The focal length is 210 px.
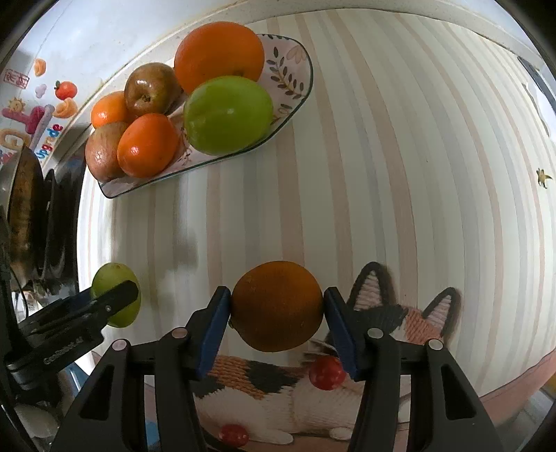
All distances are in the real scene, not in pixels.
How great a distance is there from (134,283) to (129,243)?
0.075 m

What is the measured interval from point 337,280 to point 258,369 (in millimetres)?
98

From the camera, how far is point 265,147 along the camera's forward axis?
0.162 metres

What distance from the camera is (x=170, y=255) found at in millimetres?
181

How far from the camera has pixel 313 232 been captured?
0.148 metres

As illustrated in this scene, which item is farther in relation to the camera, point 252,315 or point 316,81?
point 316,81

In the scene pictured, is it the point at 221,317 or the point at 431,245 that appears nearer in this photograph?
the point at 221,317

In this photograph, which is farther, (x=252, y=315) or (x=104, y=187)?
(x=104, y=187)

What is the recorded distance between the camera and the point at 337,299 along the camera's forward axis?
0.305ft

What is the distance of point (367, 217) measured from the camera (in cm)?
13.8

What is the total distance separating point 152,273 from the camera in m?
0.188

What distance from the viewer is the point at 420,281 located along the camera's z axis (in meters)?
0.124

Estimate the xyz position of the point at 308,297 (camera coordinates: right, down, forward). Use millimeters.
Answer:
(15, 29, 97)

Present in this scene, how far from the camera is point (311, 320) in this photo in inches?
3.75

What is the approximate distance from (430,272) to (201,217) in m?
0.186

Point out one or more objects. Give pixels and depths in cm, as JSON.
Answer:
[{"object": "desk", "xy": [399, 173], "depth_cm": 13.3}, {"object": "plate", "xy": [292, 70], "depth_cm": 14.2}, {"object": "orange", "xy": [277, 306], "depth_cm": 9.3}]

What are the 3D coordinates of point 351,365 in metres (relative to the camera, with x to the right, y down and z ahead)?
(0.027, 0.046, 0.063)

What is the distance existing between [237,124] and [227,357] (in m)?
0.175
